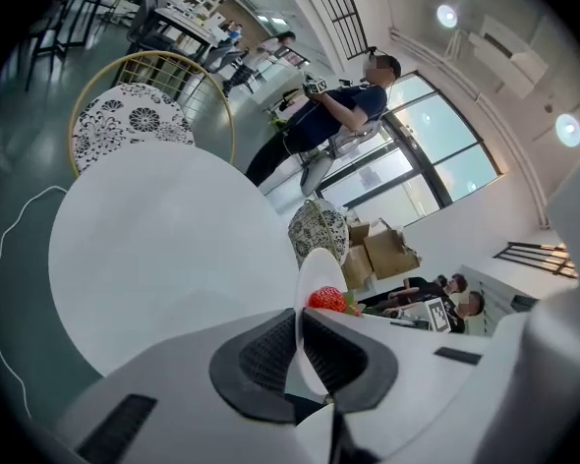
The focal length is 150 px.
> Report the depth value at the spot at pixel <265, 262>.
about 0.34 m
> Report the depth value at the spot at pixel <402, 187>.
about 2.70 m
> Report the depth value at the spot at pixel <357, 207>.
about 3.20 m
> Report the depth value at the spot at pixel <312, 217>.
about 0.71 m
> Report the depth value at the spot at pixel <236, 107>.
about 2.25 m
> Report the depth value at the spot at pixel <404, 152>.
about 2.58 m
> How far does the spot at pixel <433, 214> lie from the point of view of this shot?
about 2.21 m
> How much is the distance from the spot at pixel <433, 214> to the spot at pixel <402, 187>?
about 0.88 m
